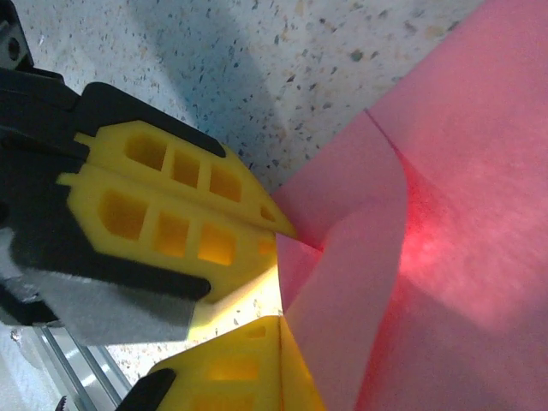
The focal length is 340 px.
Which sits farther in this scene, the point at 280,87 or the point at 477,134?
the point at 280,87

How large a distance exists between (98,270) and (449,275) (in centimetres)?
8.1

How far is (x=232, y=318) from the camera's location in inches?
5.26

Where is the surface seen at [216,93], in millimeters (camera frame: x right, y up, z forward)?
(-23, 45, 131)

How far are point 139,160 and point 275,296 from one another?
6.5 cm

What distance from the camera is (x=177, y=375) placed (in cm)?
6.2

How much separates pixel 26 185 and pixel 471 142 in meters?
0.098

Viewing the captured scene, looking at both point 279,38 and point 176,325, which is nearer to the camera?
point 176,325

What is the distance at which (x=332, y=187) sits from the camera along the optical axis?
103 mm

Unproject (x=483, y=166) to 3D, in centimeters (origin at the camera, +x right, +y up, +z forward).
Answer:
(4.9, 1.0, 7.9)

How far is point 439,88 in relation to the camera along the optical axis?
8.5 centimetres

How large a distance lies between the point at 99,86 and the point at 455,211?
95 mm

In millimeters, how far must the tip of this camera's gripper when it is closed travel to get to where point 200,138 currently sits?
60

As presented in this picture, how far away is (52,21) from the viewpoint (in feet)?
0.695

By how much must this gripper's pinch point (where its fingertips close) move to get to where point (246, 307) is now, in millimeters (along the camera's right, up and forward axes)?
(-13, -3, 36)

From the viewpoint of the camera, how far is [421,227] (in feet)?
0.286

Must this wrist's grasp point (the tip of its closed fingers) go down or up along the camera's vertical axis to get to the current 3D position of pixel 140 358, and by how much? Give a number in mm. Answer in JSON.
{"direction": "down", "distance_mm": 43}

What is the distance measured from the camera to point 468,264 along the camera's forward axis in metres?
0.082

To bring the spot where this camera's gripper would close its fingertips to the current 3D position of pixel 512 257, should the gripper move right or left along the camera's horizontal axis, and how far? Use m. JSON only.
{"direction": "right", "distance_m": 0.053}

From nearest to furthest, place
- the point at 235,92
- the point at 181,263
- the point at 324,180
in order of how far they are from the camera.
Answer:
the point at 181,263, the point at 324,180, the point at 235,92

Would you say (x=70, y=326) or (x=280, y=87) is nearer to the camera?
(x=70, y=326)

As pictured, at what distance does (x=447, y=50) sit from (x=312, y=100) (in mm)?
40

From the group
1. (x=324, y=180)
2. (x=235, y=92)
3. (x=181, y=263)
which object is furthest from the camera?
(x=235, y=92)

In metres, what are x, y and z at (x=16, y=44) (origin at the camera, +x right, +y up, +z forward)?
(-0.074, 0.047, 0.096)

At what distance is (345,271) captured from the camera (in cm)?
8.0

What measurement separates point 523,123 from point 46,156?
104 millimetres

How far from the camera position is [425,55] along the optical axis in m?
0.087
